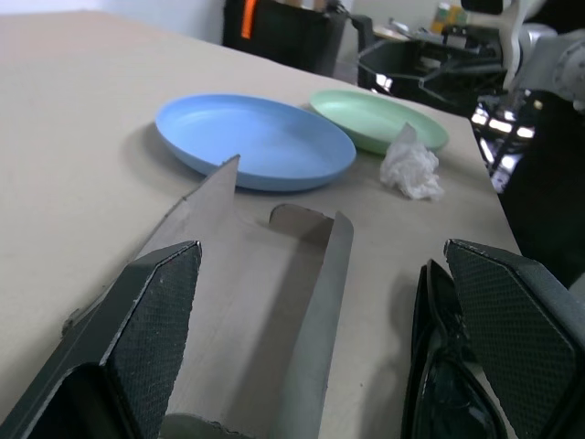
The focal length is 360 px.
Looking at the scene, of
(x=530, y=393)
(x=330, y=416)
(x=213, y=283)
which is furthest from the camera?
(x=213, y=283)

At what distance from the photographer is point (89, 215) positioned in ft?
0.777

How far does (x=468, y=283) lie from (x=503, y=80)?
0.308 metres

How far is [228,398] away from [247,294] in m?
0.062

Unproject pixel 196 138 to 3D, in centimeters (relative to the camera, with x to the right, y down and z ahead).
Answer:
(-9.2, -7.9, 34.3)

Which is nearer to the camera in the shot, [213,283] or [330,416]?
[330,416]

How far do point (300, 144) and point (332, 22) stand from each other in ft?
2.954

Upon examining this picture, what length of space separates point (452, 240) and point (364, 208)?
20.9 centimetres

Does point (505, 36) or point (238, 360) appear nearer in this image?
point (238, 360)

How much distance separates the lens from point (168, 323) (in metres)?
0.079

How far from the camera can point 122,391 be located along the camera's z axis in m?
0.060

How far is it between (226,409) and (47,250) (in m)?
0.141

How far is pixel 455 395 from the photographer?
0.162 meters

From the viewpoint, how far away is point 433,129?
489 millimetres

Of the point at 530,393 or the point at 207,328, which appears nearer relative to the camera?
the point at 530,393

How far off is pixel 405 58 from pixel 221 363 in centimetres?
32.6

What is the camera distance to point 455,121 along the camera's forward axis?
0.622 meters

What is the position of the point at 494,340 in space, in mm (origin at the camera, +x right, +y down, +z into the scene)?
(44, 26, 78)

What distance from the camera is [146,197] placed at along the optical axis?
0.265m

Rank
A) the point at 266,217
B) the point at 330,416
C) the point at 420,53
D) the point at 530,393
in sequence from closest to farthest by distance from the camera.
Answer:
1. the point at 530,393
2. the point at 330,416
3. the point at 266,217
4. the point at 420,53

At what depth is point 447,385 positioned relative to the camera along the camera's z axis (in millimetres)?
164

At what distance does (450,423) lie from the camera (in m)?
0.153

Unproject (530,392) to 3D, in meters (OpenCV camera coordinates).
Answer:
(0.044, 0.032, 0.066)
